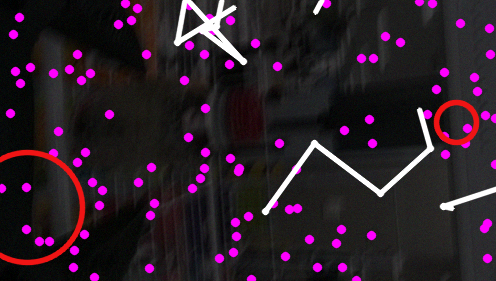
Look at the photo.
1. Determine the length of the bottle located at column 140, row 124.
5.2 in
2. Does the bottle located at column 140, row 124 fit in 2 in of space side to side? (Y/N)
N
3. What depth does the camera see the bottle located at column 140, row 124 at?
6.1 in
